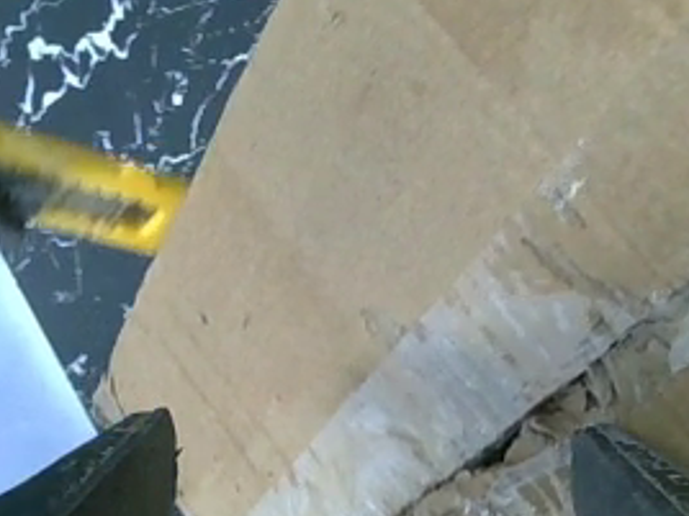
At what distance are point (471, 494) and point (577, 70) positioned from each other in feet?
0.239

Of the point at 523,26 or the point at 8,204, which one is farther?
the point at 8,204

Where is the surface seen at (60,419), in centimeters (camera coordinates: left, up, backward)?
(20.4, -11.7, -72.4)

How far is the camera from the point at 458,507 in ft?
0.539

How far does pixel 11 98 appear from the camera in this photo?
24.86 inches

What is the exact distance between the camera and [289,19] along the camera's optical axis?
15.8cm

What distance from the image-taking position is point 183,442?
0.226 metres

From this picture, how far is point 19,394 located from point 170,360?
53.9cm

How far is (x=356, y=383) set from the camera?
172 millimetres

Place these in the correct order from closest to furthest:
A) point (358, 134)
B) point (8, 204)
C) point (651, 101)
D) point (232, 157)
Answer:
point (651, 101) → point (358, 134) → point (232, 157) → point (8, 204)

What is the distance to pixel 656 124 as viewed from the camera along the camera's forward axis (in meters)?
0.117

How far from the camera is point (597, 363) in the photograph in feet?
0.441

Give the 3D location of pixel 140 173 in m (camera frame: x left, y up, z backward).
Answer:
(0.045, 0.018, -0.224)

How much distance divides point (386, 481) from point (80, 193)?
0.310ft

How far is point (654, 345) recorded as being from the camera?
0.417ft

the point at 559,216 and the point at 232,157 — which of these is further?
the point at 232,157

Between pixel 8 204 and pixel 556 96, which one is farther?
pixel 8 204

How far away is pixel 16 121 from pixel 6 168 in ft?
1.485

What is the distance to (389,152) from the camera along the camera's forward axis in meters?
0.150

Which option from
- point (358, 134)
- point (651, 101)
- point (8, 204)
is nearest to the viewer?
point (651, 101)

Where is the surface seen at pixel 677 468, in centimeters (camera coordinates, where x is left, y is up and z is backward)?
(-4.4, -2.8, -13.0)
